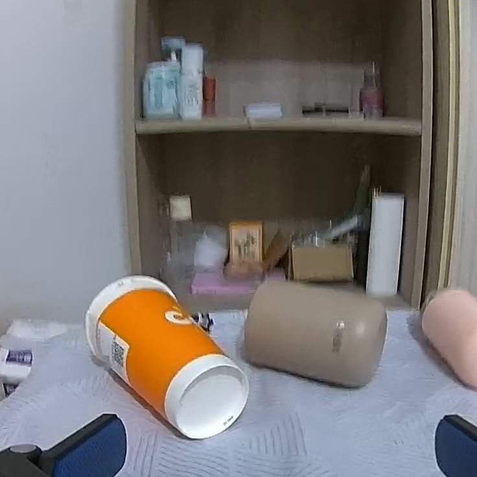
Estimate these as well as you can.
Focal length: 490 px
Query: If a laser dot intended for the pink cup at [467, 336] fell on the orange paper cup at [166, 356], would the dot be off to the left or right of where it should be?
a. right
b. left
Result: b.
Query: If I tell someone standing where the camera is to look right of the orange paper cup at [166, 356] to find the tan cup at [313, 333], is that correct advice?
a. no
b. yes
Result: b.
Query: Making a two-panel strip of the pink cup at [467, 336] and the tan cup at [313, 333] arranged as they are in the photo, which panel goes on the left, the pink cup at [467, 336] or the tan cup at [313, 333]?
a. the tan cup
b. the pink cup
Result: a.
